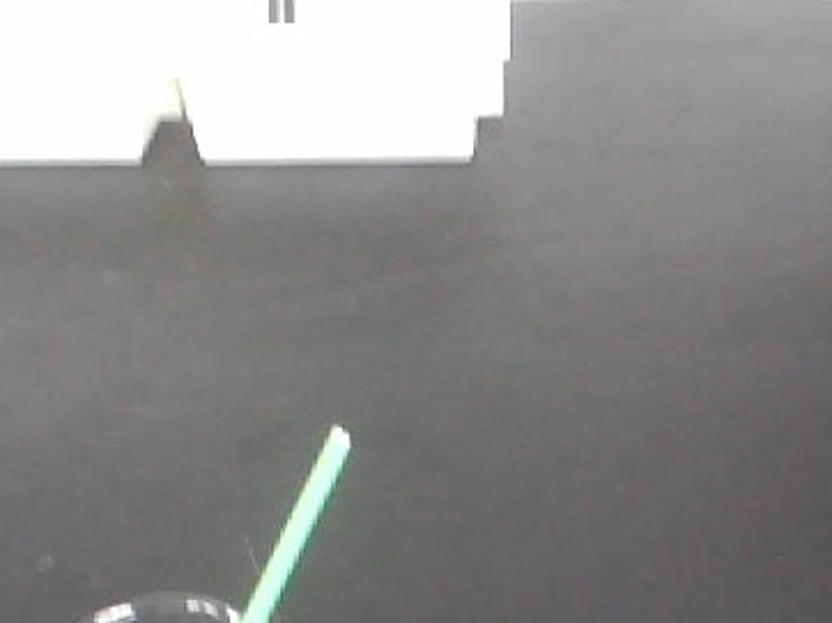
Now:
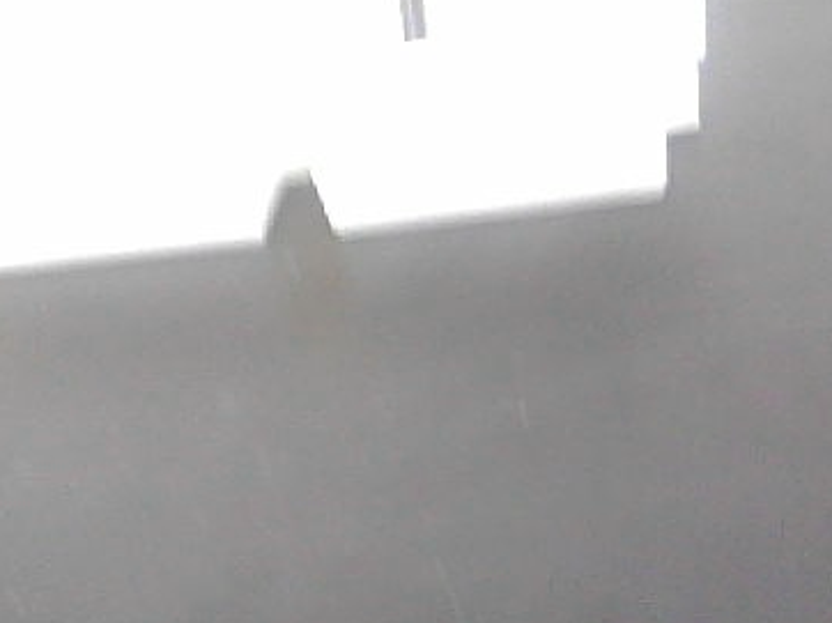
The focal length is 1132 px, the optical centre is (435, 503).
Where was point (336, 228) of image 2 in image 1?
[204, 157]
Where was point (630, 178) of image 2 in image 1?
[445, 149]
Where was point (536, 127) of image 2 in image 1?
[374, 91]
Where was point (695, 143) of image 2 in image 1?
[497, 128]
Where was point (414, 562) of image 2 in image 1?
[258, 389]
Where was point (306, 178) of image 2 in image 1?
[179, 118]
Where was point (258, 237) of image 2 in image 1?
[136, 158]
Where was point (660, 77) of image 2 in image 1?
[471, 60]
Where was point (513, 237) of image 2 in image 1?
[350, 179]
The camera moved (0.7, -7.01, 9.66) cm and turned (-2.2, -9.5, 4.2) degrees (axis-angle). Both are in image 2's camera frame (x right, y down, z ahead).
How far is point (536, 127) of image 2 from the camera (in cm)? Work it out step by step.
Same point in image 1: (374, 91)
Lens distortion: small
Without the rotation = (374, 91) rotated by (2.2, 9.5, -4.2) degrees = (530, 39)
Shift in y = 39 - 127 = -88 px
Pixels from centre = 39 - 503 = -464 px
Depth = (focal length * move down - pixels from centre * move ahead) / shift = (1132 * (-7.01) - (-464) * 9.66) / (-88) = (-7935.32 - (-4482.24)) / (-88) = -3453.08 / (-88) = 39.2 cm
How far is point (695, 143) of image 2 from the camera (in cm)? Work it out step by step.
Same point in image 1: (497, 128)
Lens distortion: small
Without the rotation = (497, 128) rotated by (2.2, 9.5, -4.2) degrees = (660, 60)
Shift in y = 60 - 143 = -83 px
Pixels from centre = 60 - 503 = -443 px
Depth = (focal length * move down - pixels from centre * move ahead) / shift = (1132 * (-7.01) - (-443) * 9.66) / (-83) = (-7935.32 - (-4279.38)) / (-83) = -3655.94 / (-83) = 44.0 cm
